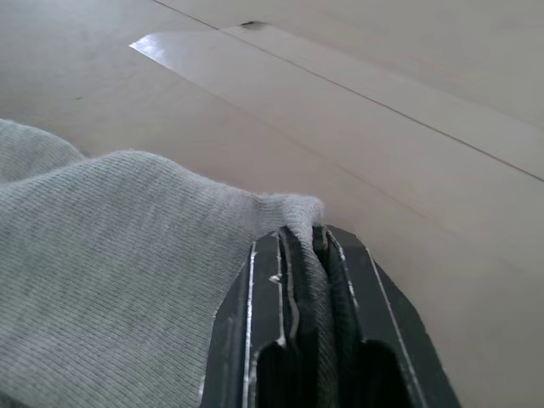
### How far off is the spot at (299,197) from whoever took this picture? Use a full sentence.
The distance between the camera and the spot at (299,197) comes out to 0.106m.

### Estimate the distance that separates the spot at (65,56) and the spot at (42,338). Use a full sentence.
Taking depth into account, the spot at (65,56) and the spot at (42,338) are 0.169m apart.

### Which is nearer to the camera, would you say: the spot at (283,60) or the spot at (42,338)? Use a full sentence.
Of the spot at (283,60) and the spot at (42,338), the camera is closer to the spot at (42,338).

